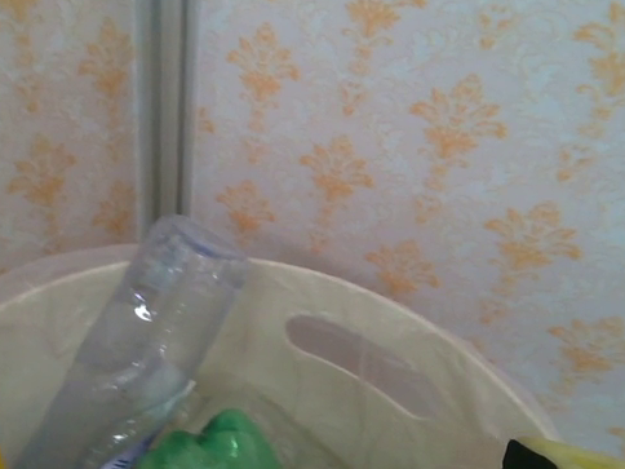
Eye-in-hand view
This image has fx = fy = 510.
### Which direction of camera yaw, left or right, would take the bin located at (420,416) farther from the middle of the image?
left

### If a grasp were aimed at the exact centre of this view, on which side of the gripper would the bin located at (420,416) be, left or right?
right

